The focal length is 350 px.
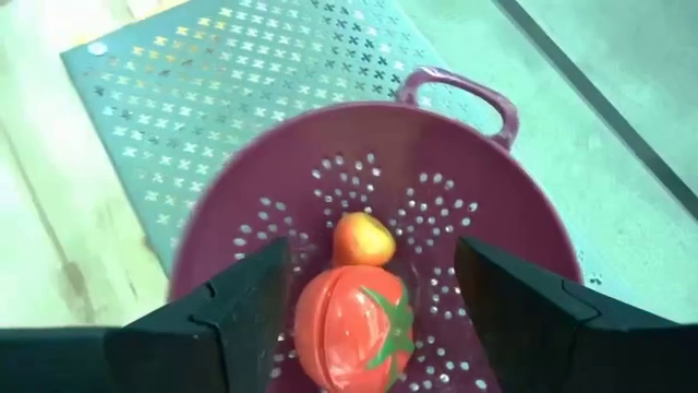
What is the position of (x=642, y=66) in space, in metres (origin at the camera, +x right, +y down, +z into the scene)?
(1.222, -0.532, 1.456)

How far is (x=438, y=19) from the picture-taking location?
1.481 metres

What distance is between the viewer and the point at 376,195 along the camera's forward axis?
0.182m

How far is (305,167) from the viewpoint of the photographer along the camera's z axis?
0.168 meters

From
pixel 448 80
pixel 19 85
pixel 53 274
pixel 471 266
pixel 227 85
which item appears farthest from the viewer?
pixel 19 85

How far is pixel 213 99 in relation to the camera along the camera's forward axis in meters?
0.227

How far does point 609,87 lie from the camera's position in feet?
4.659

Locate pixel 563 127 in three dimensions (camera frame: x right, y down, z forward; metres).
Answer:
(0.831, -0.261, 1.360)

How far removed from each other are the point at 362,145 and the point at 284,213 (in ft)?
0.162

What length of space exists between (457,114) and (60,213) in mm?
366

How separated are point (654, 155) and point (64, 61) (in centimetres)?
175.9

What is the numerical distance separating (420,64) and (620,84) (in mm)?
1627

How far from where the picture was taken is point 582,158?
52.22 inches

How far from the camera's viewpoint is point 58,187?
0.341 m

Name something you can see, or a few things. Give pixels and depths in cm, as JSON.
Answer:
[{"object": "small orange-yellow fruit", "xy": [362, 237], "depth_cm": 16.9}, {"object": "red tomato-like fruit", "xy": [351, 326], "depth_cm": 14.7}]

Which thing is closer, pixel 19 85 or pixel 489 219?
pixel 489 219

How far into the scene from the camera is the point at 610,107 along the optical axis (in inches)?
54.90
